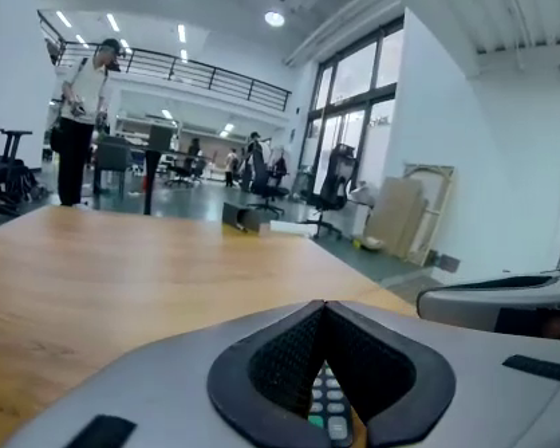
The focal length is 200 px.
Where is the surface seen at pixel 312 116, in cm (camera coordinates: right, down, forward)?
(86.9, -311.4, 531.6)

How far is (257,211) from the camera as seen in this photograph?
0.770 m

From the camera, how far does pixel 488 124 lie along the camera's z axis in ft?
4.344

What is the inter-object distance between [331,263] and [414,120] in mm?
2830

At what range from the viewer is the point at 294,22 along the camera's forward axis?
13.414 feet

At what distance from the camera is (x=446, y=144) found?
181.5 cm

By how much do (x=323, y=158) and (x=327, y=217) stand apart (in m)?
2.345

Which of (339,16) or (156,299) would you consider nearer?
(156,299)

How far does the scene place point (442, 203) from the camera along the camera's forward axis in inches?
70.79

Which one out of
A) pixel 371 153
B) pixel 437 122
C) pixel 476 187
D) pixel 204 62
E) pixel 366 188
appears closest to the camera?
pixel 476 187

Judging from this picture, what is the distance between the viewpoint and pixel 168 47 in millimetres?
4419

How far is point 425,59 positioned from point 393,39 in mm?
1571

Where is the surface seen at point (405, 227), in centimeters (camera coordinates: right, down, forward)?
(145.9, 6.5, 210.6)

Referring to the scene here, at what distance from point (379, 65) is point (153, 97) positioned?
593.1 cm

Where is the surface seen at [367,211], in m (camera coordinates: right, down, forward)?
(1.177, -0.160, 2.566)

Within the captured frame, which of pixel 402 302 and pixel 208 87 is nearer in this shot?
pixel 402 302

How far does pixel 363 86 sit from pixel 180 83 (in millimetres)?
4919

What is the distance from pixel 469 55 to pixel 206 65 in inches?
254.29

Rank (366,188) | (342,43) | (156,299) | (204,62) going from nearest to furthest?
1. (156,299)
2. (366,188)
3. (342,43)
4. (204,62)

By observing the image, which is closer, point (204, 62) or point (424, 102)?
point (424, 102)

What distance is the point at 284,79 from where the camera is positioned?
5905 mm

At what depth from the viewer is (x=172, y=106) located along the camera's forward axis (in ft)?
17.139

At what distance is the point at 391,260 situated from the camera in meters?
2.021
